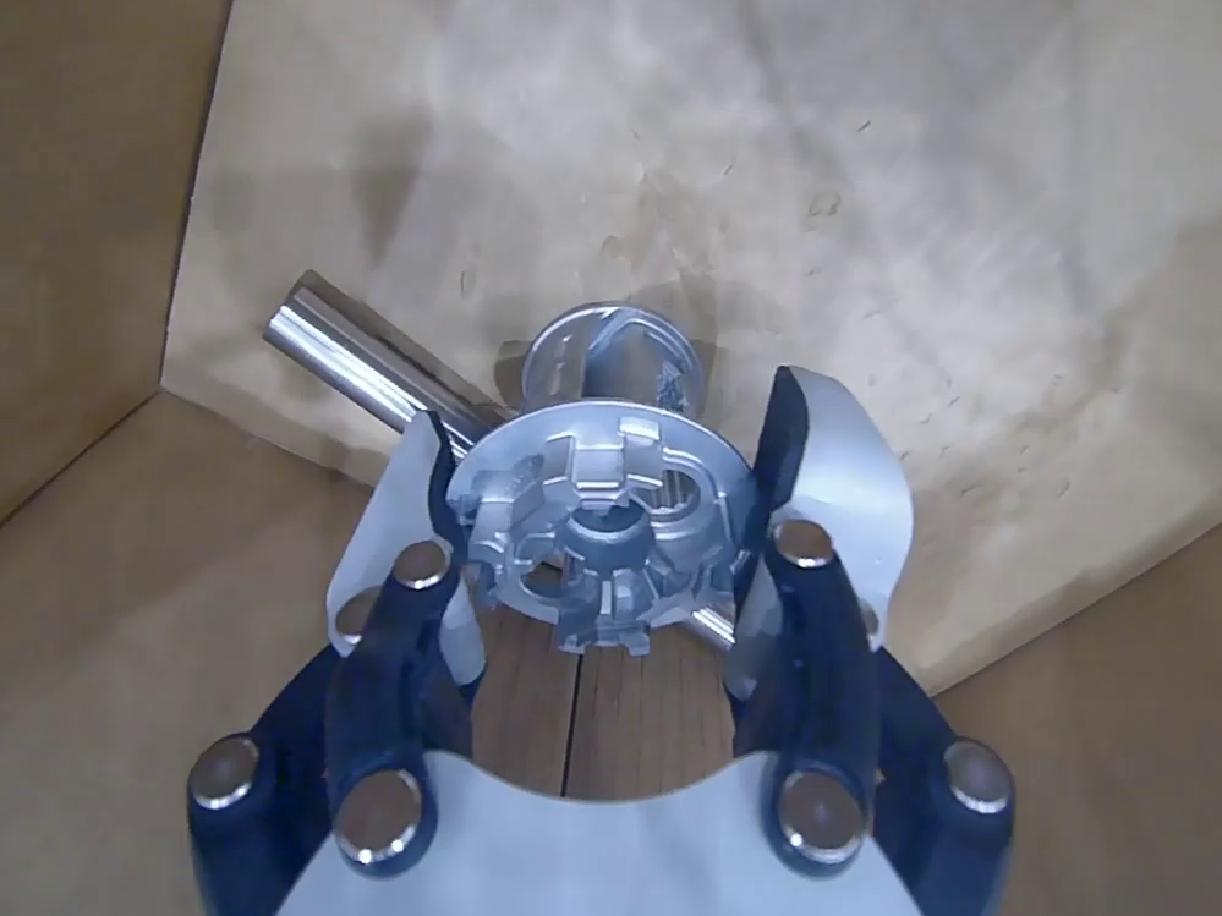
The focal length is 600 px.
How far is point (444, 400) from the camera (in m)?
0.153
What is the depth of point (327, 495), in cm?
17.3
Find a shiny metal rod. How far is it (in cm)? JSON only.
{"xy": [322, 330], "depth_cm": 13.8}
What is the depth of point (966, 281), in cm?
13.8
